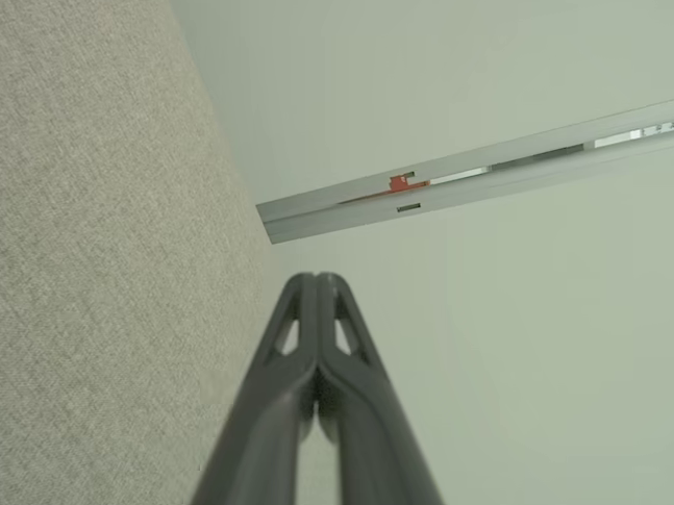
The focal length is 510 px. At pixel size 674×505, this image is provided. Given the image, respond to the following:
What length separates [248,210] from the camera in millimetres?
414

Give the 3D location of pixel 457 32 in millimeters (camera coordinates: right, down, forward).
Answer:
(150, -275, 653)

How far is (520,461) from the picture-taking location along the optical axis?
102.4cm

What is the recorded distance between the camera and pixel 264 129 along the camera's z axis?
0.726 metres

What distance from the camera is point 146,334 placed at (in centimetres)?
23.9

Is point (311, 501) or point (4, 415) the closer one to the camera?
point (4, 415)

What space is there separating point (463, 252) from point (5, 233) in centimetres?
70.5

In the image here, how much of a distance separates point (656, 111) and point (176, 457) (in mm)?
719

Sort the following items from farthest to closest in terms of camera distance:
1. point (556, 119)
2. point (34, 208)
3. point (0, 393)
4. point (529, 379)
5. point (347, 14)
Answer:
1. point (529, 379)
2. point (556, 119)
3. point (347, 14)
4. point (34, 208)
5. point (0, 393)

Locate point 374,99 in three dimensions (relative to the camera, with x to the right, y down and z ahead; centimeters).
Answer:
(5.0, -20.7, 69.8)

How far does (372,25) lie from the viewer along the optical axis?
0.653 metres

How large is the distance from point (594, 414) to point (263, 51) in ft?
2.777

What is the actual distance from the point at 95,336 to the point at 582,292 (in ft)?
2.585

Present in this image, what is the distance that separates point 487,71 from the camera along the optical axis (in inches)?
26.50

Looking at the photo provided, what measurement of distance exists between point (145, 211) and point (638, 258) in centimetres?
76.5

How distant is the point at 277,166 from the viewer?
0.752m

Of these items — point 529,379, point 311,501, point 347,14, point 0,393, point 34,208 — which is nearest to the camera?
point 0,393

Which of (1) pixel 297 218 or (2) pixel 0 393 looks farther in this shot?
(1) pixel 297 218

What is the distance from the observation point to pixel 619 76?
2.189ft

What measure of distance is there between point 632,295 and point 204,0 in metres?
0.763

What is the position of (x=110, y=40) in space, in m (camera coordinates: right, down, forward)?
(-0.122, -0.115, 0.268)

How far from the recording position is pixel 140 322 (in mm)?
236
